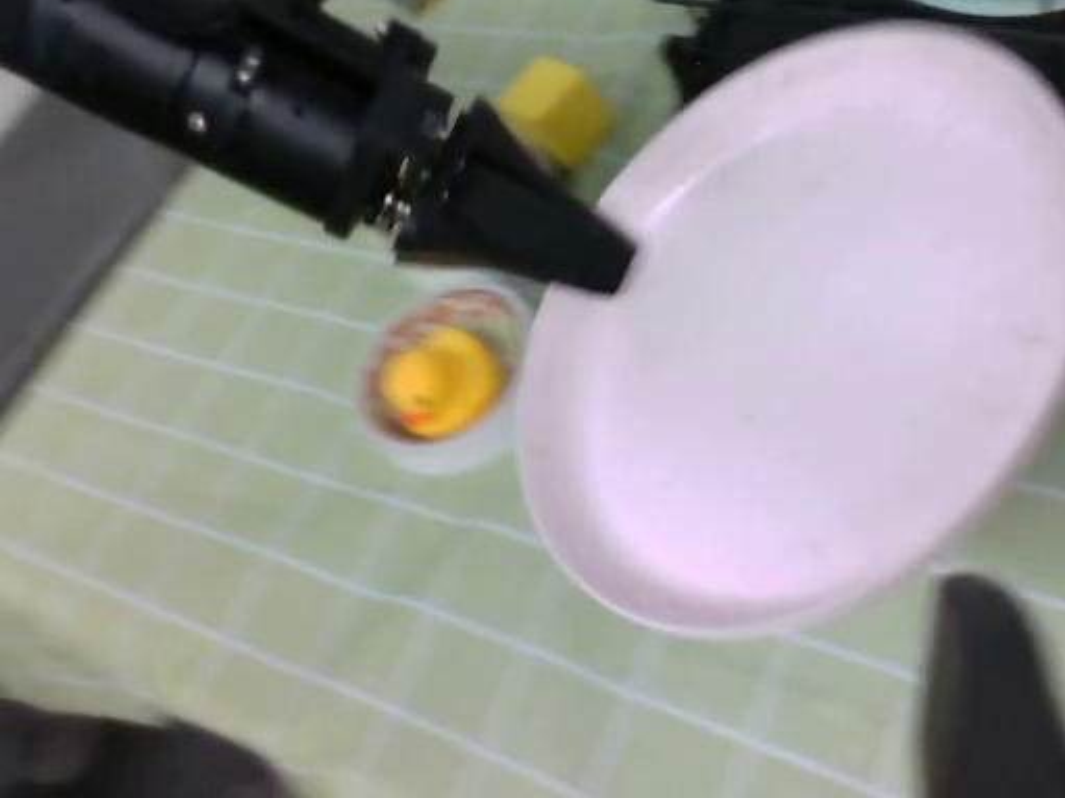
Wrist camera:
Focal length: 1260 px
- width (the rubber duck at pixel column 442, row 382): 4.7 cm.
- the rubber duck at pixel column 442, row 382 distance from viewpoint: 54.1 cm.
